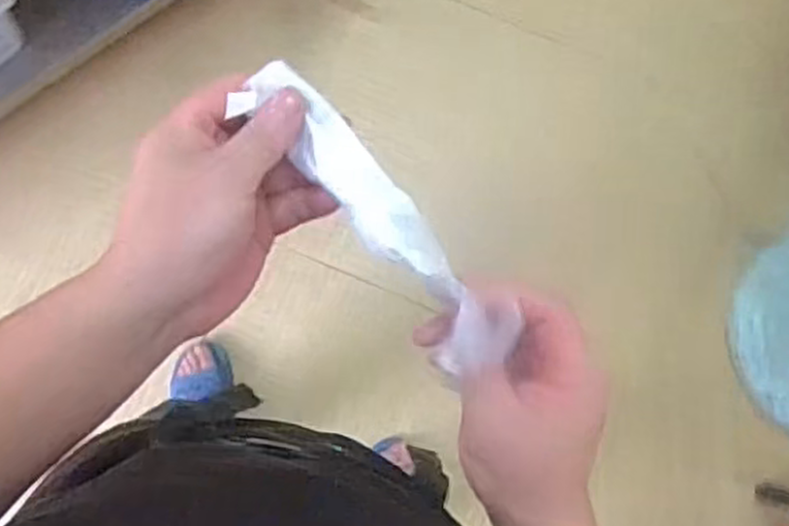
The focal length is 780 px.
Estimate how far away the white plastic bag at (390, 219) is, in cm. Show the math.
Opposite edges: (246, 80), (501, 364)
Actual span: about 17.9 cm
Span in pixels = sqrt((501 - 246)^2 + (364 - 80)^2) = 382 px
Distance from the camera = focal length * actual span / span in pixels = 780 * 17.9 / 382 = 36.5 cm
